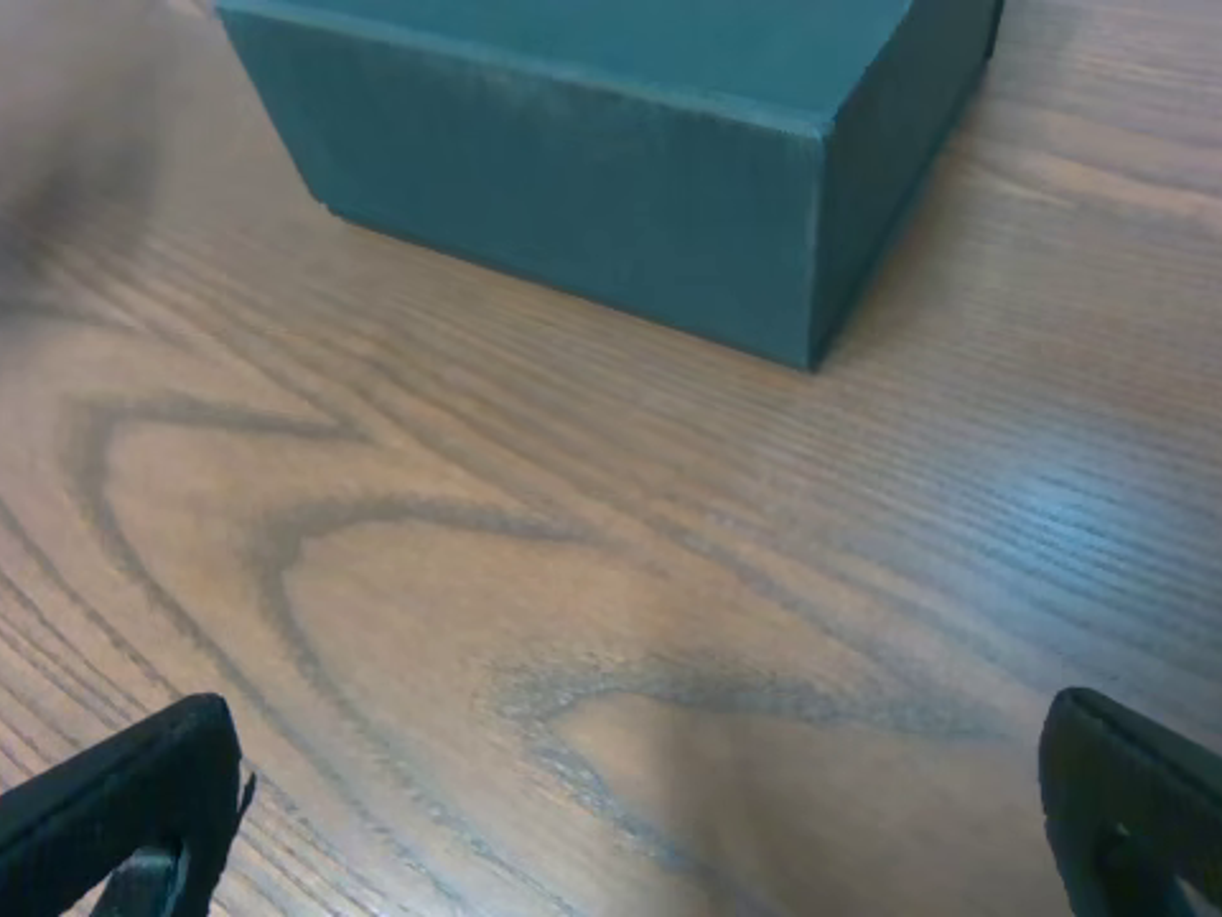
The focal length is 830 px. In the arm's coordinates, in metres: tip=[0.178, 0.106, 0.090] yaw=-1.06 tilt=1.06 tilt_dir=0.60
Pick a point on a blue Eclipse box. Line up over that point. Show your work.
Blue Eclipse box: pixel (653, 151)
Where the gripper would land: (700, 892)
Gap right in the image: about 0.001 m
Gap up in the image: about 0.153 m
Image right, in the arm's axes = (cos(yaw), sin(yaw)) = (cos(-1.06), sin(-1.06)) = (0.489, -0.872)
Image up, in the arm's axes = (-sin(yaw), cos(yaw)) = (0.872, 0.489)
Move = gap right * image right + gap up * image up = 0.001 * (0.489, -0.872) + 0.153 * (0.872, 0.489) = (0.134, 0.074) m
New position = tip + move = (0.178, 0.106) + (0.134, 0.074) = (0.312, 0.180) m
Length of the move = sqrt(0.134^2 + 0.074^2) = 0.153 m
Already lined up (within 0.02 m)? 0.153 >= 0.02, so no
